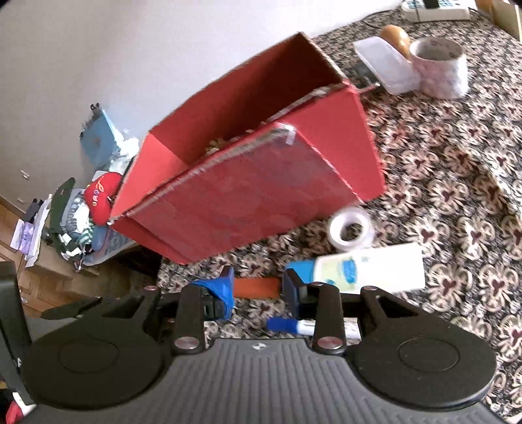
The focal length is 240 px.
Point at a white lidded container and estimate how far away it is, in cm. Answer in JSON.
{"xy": [387, 64], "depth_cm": 25.2}
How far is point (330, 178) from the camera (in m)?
0.20
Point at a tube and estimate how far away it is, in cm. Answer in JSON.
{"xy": [367, 266], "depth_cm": 17.6}
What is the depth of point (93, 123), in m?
0.71
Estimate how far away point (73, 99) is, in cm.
64.5
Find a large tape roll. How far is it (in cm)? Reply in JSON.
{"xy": [439, 64], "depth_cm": 18.3}
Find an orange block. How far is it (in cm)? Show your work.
Pixel: (256, 287)
Edges: (257, 277), (257, 299)
Span in pixels = 299 - 277 = 22 px
True span: about 2.2 cm
Distance = focal length * true span / span in pixels = 240 * 2.2 / 22 = 24.0 cm
